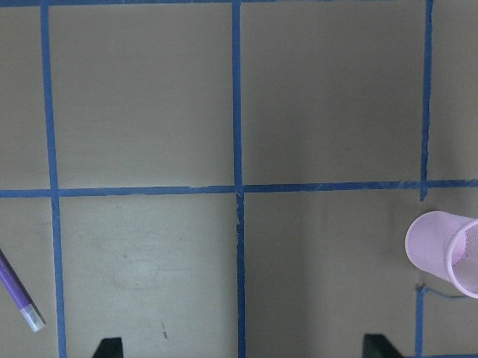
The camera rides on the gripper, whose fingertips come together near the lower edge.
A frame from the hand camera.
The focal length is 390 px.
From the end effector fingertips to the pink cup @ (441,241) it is 37.2 cm.
